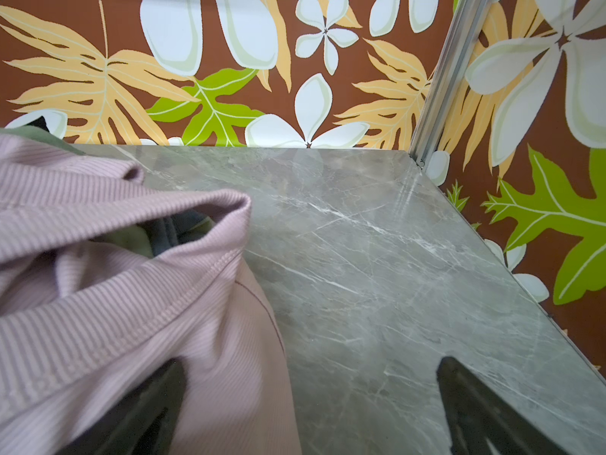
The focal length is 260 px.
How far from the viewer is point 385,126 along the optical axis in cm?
47.9

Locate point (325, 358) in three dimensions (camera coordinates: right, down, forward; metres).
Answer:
(0.017, 0.093, 0.193)

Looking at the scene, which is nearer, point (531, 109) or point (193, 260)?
point (193, 260)

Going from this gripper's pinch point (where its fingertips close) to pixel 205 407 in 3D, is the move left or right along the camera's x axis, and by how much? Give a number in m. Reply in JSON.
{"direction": "left", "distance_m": 0.036}

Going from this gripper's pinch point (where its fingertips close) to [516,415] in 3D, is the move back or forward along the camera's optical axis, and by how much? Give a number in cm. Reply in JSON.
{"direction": "back", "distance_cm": 3.1}

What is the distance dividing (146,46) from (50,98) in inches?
6.81

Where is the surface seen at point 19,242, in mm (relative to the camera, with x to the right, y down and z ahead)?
(-79, 4, 74)

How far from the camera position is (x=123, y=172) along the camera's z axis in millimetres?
116

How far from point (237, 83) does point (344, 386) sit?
416mm

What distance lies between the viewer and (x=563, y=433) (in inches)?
6.57

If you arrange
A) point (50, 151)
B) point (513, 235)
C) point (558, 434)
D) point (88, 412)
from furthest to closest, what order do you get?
point (513, 235)
point (558, 434)
point (50, 151)
point (88, 412)

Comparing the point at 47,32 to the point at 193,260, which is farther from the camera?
the point at 47,32

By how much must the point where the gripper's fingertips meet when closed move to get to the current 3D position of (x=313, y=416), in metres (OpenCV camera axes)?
(0.005, 0.065, 0.072)

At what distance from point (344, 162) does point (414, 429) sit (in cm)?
34.2

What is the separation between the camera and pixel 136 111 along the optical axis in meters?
0.42

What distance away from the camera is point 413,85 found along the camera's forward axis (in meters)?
0.44

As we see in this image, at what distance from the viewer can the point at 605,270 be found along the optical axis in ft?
0.78

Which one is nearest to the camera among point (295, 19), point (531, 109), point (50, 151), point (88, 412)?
point (88, 412)

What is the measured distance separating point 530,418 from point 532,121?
11.84 inches

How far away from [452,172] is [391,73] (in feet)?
0.63

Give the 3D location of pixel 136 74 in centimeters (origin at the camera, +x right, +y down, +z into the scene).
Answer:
(-25.0, -21.5, 39.0)

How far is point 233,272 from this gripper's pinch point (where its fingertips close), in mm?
59

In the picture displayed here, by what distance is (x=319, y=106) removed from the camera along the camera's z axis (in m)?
0.44

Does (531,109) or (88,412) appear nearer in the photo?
(88,412)

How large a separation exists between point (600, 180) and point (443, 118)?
25.9cm

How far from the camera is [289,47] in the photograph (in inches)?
15.23

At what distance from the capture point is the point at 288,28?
373 mm
